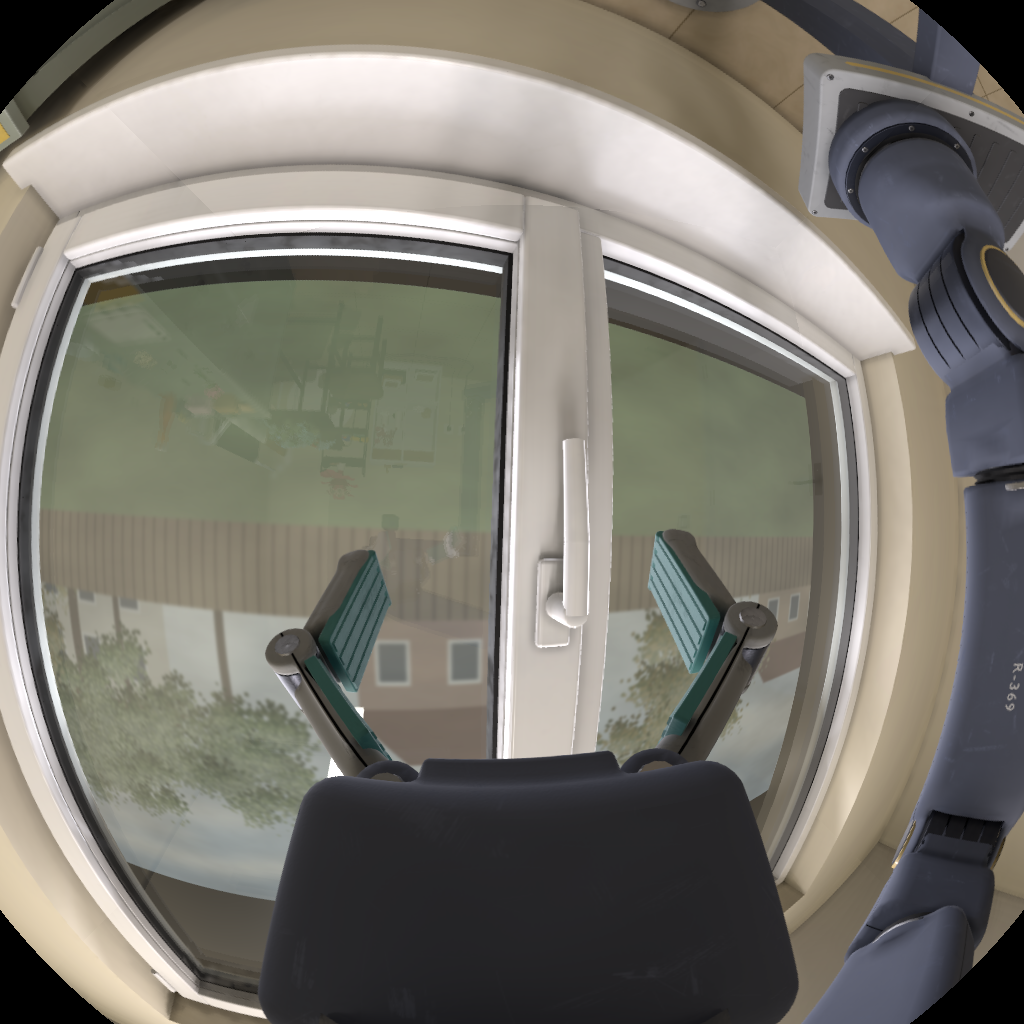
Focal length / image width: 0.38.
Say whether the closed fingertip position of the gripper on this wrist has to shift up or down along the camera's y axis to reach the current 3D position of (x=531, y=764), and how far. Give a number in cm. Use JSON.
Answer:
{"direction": "down", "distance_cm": 2.0}

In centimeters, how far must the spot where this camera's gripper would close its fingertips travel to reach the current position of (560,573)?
16.6

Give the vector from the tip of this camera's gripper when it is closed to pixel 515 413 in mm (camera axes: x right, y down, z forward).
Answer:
(1, -100, 176)

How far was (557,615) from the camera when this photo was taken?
0.874 feet

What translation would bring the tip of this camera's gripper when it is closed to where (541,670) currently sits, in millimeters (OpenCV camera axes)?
(22, 108, 163)

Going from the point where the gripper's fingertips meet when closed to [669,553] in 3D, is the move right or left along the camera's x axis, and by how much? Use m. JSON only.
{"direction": "right", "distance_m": 0.048}

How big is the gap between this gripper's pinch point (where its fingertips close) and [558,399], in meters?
0.211

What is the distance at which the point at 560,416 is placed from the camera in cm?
31.0

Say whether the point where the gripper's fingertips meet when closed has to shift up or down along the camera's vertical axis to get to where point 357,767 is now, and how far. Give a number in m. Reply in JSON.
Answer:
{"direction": "down", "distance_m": 0.034}

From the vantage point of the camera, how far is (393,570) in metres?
1.879

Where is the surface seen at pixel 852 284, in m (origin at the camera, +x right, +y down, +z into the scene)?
(0.523, -0.349, 0.363)

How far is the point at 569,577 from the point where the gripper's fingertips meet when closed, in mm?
129

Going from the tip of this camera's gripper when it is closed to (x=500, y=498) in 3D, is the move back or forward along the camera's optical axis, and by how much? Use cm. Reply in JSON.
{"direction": "forward", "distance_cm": 19.5}

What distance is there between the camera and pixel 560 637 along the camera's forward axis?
0.962ft

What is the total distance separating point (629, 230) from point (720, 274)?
0.155m

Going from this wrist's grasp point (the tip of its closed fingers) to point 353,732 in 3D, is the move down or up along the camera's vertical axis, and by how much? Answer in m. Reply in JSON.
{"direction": "down", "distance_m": 0.026}

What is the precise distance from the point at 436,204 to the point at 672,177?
0.256 meters

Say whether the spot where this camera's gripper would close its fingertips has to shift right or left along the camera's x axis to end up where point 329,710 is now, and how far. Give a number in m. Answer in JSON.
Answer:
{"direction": "left", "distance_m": 0.042}

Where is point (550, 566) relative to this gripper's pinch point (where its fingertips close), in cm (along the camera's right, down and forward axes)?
(2.7, 2.1, 15.7)

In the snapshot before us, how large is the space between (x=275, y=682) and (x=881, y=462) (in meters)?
2.498
